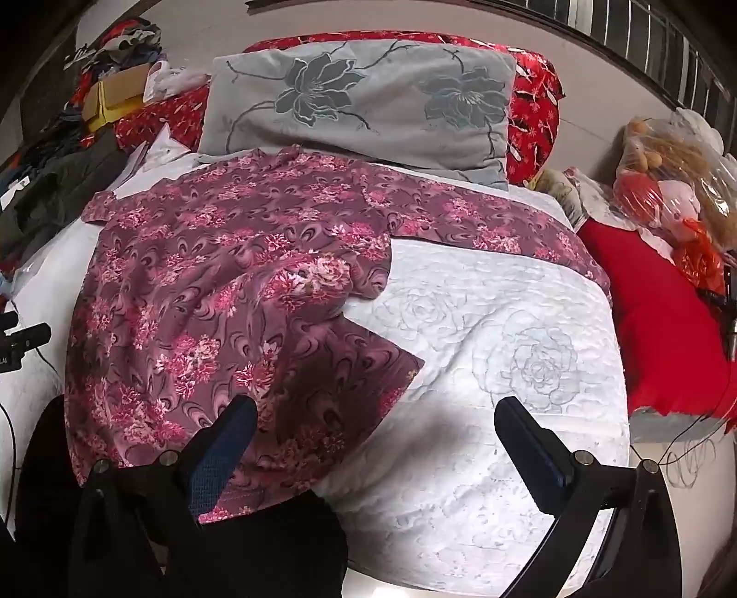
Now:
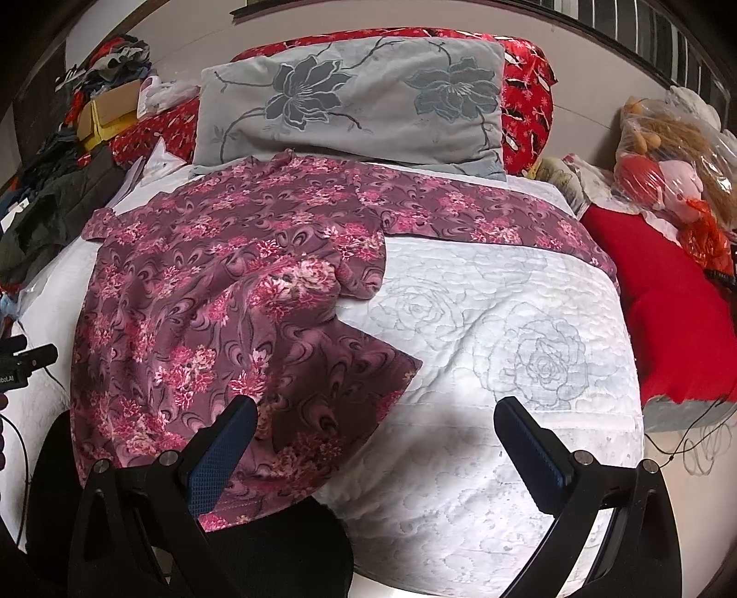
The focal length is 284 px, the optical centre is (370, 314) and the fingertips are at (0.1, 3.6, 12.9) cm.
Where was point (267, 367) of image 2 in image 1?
[276, 360]
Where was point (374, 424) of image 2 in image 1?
[378, 419]
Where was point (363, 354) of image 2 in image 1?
[368, 352]
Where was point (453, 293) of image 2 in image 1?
[454, 297]
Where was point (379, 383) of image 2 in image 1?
[382, 379]
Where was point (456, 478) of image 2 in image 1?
[453, 473]
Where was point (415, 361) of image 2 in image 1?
[418, 360]
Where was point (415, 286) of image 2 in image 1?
[418, 288]
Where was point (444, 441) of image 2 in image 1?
[443, 438]
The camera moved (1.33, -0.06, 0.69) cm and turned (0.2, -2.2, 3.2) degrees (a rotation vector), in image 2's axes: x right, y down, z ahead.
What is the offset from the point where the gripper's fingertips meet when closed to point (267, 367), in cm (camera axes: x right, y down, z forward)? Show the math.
Same point in image 1: (276, 360)
Lens distortion: small
Corrected for the turn = (276, 360) rotated by (-0.2, 2.2, -3.2) degrees = (291, 365)
Disparity in x = 291 - 267 = 24 px
Pixels from centre = 291 - 370 = -79 px
Depth = (focal length × move right - pixels from centre × move ahead) / disparity = (284 × 1.33 - (-79) × 0.69) / 24 = (377.72 - (-54.51)) / 24 = 432.23 / 24 = 18.0 cm
Right of the camera ≈ -7.0 cm
Down from the camera ≈ 3.6 cm
From the fingertips = (right, down, depth) - fingertips = (-7.0, 3.6, 18.0) - (0.1, 3.6, 12.9) = (-7.1, 0.0, 5.1) cm
Between the fingers? no
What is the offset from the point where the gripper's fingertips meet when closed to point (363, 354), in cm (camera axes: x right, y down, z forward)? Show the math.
Same point in image 1: (368, 352)
Lens distortion: small
Corrected for the turn = (368, 352) rotated by (-0.2, 2.2, -3.2) degrees = (381, 353)
Disparity in x = 381 - 363 = 18 px
Pixels from centre = 381 - 370 = 11 px
Depth = (focal length × move right - pixels from centre × move ahead) / disparity = (284 × 1.33 - 11 × 0.69) / 18 = (377.72 - 7.59) / 18 = 370.13 / 18 = 20.6 cm
Right of the camera = (x - centre x) × depth / focal length = (363 - 370) × 20.6 / 284 = -0.5 cm
Down from the camera = (y - centre y) × depth / focal length = (354 - 314) × 20.6 / 284 = 2.9 cm
From the fingertips = (right, down, depth) - fingertips = (-0.5, 2.9, 20.6) - (0.1, 3.6, 12.9) = (-0.6, -0.7, 7.7) cm
Between the fingers? no
